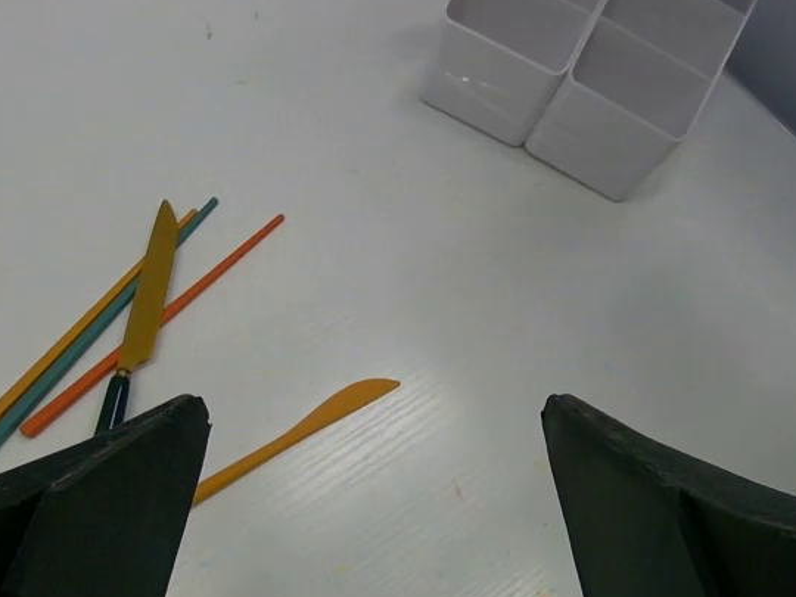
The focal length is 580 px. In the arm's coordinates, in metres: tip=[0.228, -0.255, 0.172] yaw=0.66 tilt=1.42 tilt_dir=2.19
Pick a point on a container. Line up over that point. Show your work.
Container: at (639, 84)
Spot straight below the gripper: (307, 532)
Offset right in the picture ≈ 0.203 m
Offset up in the picture ≈ 0.298 m
Picture right, in the arm's axes = (cos(yaw), sin(yaw)) = (cos(0.66), sin(0.66)) = (0.790, 0.613)
Picture up, in the arm's axes = (-sin(yaw), cos(yaw)) = (-0.613, 0.790)
Move = offset right × picture right + offset up × picture up = 0.203 × (0.790, 0.613) + 0.298 × (-0.613, 0.790) = (-0.022, 0.360) m
New position = tip + move = (0.228, -0.255) + (-0.022, 0.360) = (0.206, 0.105) m
Distance to move = √((-0.022)² + 0.360²) = 0.361 m
Lined up already (within 0.02 m)? 0.361 ≥ 0.02, so no
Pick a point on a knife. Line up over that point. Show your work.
Knife: at (142, 330)
Spot straight below the gripper: (307, 532)
Offset right in the picture ≈ -0.095 m
Offset up in the picture ≈ 0.096 m
Picture right, in the arm's axes = (cos(yaw), sin(yaw)) = (cos(0.66), sin(0.66)) = (0.790, 0.613)
Picture up, in the arm's axes = (-sin(yaw), cos(yaw)) = (-0.613, 0.790)
Move = offset right × picture right + offset up × picture up = -0.095 × (0.790, 0.613) + 0.096 × (-0.613, 0.790) = (-0.134, 0.018) m
New position = tip + move = (0.228, -0.255) + (-0.134, 0.018) = (0.094, -0.237) m
Distance to move = √((-0.134)² + 0.018²) = 0.135 m
Lined up already (within 0.02 m)? 0.135 ≥ 0.02, so no
